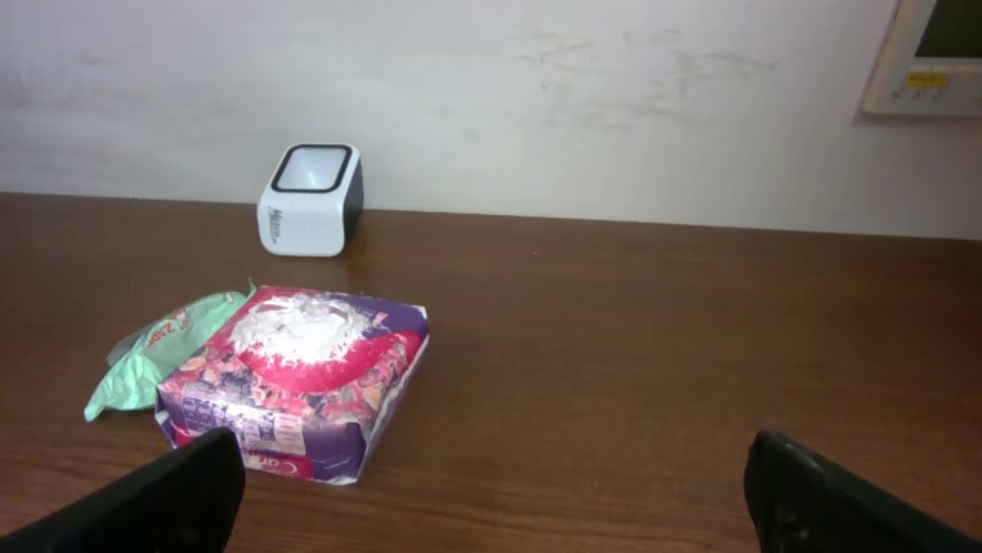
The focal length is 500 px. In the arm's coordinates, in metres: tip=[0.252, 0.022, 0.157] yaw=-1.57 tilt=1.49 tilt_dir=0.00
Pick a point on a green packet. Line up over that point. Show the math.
Green packet: pixel (151, 352)
Going straight down, the gripper lands: below the image
Gap right in the image ≈ -0.221 m
Gap up in the image ≈ 0.190 m
Image right, in the arm's axes = (cos(yaw), sin(yaw)) = (cos(-1.57), sin(-1.57)) = (0.001, -1.000)
Image up, in the arm's axes = (-sin(yaw), cos(yaw)) = (1.000, 0.001)
Move = gap right · image right + gap up · image up = -0.221 · (0.001, -1.000) + 0.190 · (1.000, 0.001) = (0.190, 0.221) m
Target = tip + move = (0.252, 0.022) + (0.190, 0.221) = (0.442, 0.243) m
Length of the move = √(0.190² + 0.221²) = 0.291 m
Lined up before the move (within 0.02 m)? 0.291 ≥ 0.02, so no
